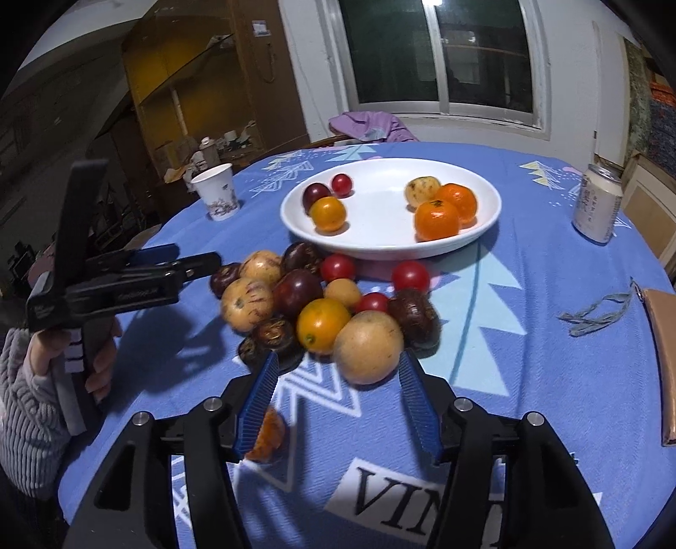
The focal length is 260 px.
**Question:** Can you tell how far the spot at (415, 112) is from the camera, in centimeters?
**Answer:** Roughly 117.4 cm.

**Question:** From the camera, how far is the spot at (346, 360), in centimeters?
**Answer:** Roughly 14.0 cm.

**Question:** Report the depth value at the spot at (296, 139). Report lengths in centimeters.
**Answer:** Roughly 128.7 cm.

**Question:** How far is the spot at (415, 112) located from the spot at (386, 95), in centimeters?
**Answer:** Roughly 20.1 cm.

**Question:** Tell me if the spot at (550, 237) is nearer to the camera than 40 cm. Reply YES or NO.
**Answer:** YES.

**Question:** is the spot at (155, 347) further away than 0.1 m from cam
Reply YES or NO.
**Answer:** YES.

